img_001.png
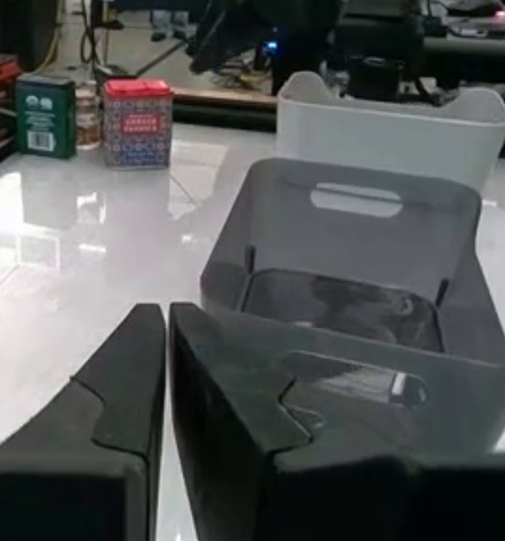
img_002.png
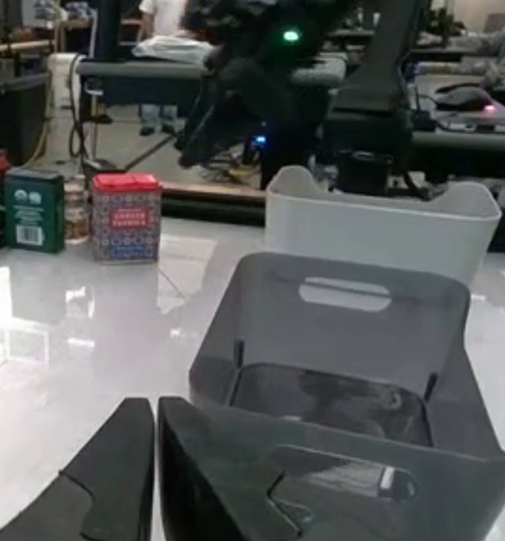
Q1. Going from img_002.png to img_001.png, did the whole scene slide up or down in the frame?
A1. up

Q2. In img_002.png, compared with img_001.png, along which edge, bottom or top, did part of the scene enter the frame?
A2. top

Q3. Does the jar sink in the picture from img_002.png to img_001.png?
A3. no

